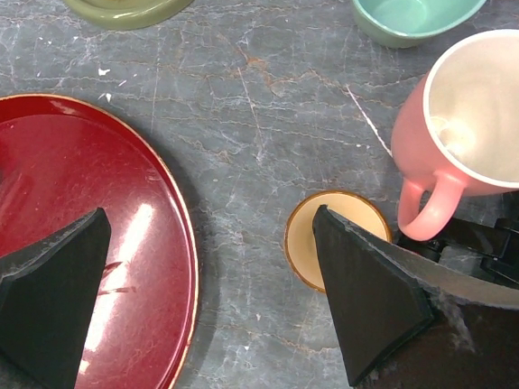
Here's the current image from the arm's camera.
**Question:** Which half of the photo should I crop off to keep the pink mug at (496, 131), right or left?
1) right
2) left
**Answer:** 2

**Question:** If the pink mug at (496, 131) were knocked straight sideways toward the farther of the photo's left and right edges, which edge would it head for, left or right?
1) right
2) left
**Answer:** 2

